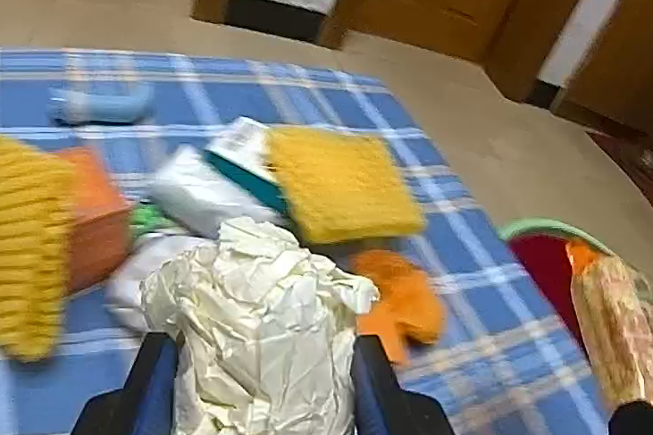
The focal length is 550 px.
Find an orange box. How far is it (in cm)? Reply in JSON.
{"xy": [99, 247], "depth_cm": 22.9}
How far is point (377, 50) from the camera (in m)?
2.042
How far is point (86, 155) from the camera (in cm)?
23.8
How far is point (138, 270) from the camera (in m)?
0.232
